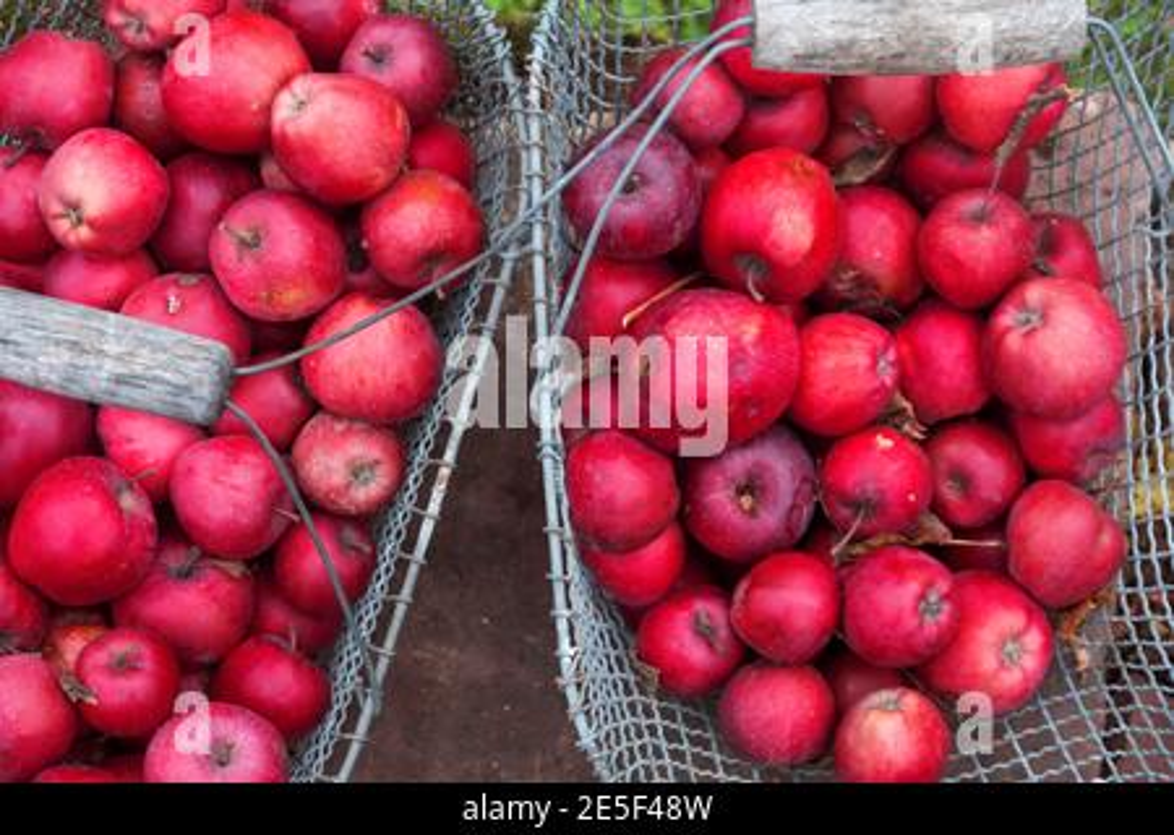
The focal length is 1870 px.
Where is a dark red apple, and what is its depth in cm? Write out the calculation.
Pixel: (773, 225)
Edges: (768, 298), (778, 150)
Apparent span = √((778 − 768)² + (298 − 150)²) = 148 px
Actual span ≈ 7.0 cm
Distance = focal length × actual span ÷ apparent span = 1870 × 7.0 ÷ 148 = 88.4 cm
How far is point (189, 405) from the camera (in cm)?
80.5
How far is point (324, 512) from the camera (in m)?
0.941
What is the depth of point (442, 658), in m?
1.053
